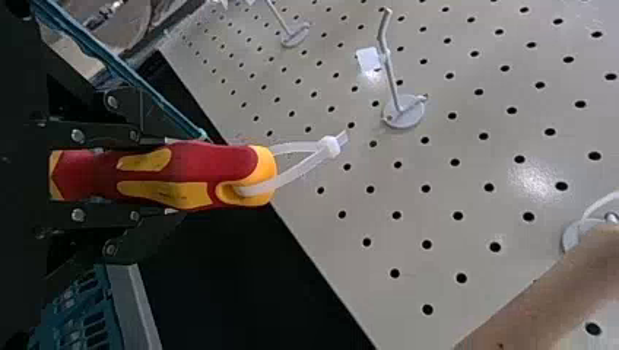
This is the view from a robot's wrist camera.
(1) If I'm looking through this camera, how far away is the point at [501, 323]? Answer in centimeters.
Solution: 10.3
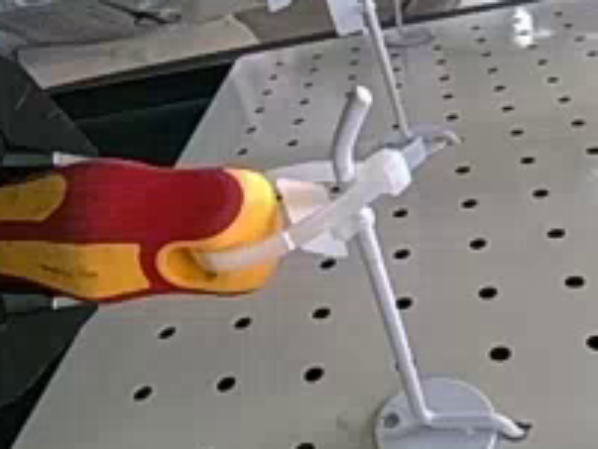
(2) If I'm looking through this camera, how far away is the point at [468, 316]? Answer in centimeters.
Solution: 20.8
